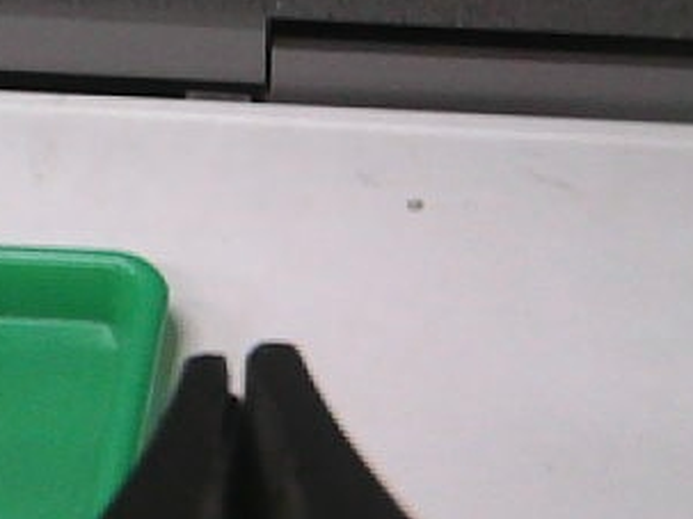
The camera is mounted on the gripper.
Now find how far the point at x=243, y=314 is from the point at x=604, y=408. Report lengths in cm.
15.5 cm
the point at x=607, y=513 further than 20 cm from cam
yep
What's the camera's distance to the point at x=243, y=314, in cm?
50.6 cm
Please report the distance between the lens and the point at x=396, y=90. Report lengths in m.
0.658 m
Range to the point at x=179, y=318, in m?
0.500 m
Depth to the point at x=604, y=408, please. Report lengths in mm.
476 mm
